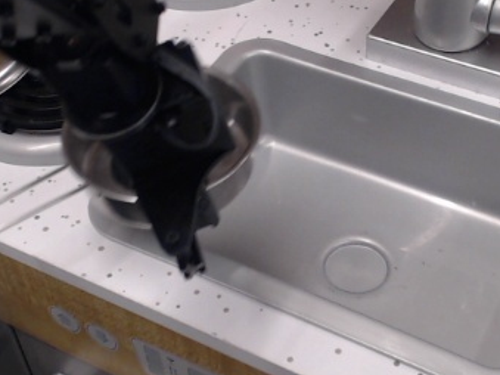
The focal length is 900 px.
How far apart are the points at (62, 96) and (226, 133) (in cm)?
7.2
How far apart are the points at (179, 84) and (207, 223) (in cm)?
10.6
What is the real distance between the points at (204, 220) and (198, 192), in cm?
4.3
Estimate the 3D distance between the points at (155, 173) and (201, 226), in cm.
6.2
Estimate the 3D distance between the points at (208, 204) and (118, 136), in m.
0.074
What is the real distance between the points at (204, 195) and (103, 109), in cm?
7.3
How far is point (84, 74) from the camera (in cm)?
31.5
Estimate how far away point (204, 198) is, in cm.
39.4
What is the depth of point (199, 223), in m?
0.429
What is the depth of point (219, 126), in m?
0.362
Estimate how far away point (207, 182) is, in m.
0.437
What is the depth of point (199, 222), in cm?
42.8
